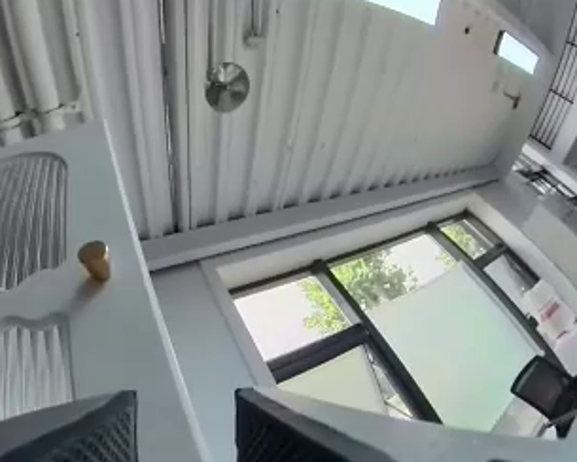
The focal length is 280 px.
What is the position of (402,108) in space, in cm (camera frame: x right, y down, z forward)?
(95.2, -97.2, 233.8)

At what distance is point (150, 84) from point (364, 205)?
6.494 feet

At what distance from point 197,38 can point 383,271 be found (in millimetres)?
2361

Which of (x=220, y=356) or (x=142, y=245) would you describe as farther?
(x=142, y=245)

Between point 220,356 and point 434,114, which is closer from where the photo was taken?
point 220,356

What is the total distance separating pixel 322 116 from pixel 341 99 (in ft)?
0.577

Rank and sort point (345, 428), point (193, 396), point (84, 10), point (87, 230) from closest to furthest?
1. point (345, 428)
2. point (87, 230)
3. point (84, 10)
4. point (193, 396)

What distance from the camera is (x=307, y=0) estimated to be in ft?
4.586

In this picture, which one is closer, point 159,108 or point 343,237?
point 159,108

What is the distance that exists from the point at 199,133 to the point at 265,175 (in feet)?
2.050

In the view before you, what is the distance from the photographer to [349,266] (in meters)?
2.682

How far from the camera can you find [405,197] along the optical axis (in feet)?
9.526

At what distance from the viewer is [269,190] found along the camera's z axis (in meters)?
2.160

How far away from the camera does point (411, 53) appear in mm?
2035

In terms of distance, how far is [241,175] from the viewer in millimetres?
1921

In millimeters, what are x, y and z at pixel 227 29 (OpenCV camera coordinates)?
(-234, -1008, 1267)

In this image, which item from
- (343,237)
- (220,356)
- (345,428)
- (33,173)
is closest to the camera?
(345,428)

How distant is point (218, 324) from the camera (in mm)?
1596

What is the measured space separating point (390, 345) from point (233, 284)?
1.269 m

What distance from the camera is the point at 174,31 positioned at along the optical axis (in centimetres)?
112.7

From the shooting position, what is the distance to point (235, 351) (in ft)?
4.914

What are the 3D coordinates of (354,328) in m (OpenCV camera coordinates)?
(0.512, 0.706, 2.139)

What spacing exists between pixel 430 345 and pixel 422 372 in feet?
0.869
